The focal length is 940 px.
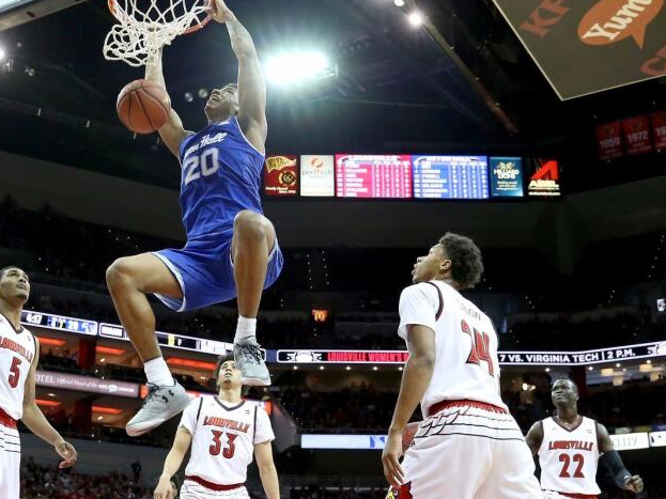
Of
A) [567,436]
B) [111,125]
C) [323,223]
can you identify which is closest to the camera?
[567,436]

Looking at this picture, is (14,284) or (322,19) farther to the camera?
(322,19)

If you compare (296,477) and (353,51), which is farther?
(296,477)

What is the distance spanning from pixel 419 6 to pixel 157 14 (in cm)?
1315

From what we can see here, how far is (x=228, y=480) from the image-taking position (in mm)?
7617

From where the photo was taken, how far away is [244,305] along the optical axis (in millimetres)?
5432

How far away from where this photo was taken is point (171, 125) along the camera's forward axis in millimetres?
6088

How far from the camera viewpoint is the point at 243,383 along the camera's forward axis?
5.60 metres

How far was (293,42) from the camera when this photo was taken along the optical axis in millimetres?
27315

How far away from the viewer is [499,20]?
78.5ft

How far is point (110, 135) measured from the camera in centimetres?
3839

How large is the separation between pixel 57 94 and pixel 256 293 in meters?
31.4

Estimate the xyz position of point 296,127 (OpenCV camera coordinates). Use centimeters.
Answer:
(-146, -481, 3732)

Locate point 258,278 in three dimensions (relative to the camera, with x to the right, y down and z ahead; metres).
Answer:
(-0.43, 0.17, 5.38)

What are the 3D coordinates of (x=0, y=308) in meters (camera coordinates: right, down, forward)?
(-2.39, 0.42, 6.59)

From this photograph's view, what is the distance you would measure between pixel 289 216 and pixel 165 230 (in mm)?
5488

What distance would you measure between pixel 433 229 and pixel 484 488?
36.9 m

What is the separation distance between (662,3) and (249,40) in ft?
47.2

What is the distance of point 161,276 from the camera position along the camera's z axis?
5.30 metres

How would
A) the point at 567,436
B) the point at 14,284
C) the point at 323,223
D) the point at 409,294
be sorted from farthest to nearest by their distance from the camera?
the point at 323,223 → the point at 567,436 → the point at 14,284 → the point at 409,294

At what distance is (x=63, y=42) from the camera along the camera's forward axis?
27.9 metres

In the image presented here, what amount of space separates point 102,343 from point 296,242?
9.45 meters

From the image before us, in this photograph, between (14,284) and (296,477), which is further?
(296,477)
